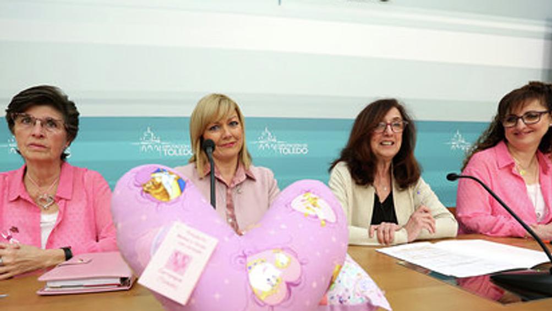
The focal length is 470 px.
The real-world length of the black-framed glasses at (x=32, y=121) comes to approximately one hundred thirty-nine millimetres.
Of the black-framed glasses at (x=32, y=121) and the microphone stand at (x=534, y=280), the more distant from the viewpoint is the black-framed glasses.
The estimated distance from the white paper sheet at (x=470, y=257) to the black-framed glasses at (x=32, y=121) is one thousand one hundred seventy-two millimetres.
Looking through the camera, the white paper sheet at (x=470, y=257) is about one thousand eighty-one millimetres away.
